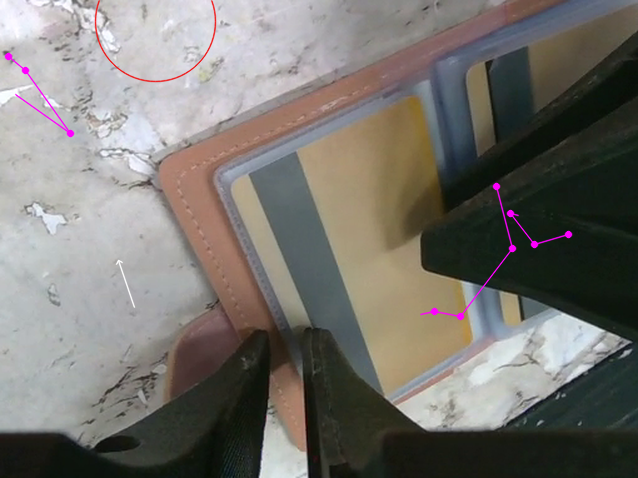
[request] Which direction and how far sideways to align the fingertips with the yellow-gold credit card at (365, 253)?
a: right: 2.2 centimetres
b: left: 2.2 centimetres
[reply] a
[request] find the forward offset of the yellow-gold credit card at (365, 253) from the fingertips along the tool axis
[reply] 1.8 centimetres
